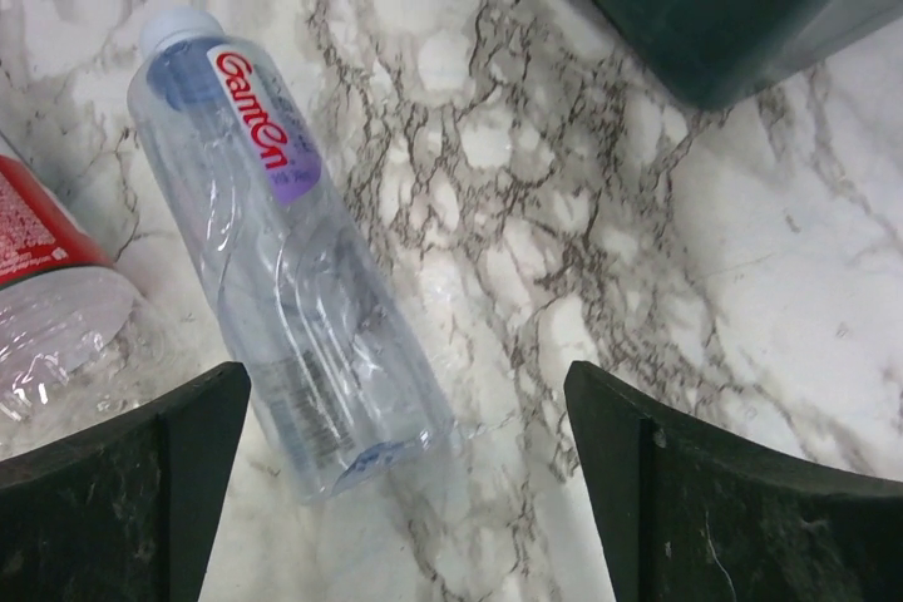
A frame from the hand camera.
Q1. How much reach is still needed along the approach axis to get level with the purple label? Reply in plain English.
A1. The forward distance from the fingertips along the approach axis to the purple label is 2.9 inches.

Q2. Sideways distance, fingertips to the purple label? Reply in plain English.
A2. The left/right displacement of the purple label relative to the tool tip is 1.6 inches to the left.

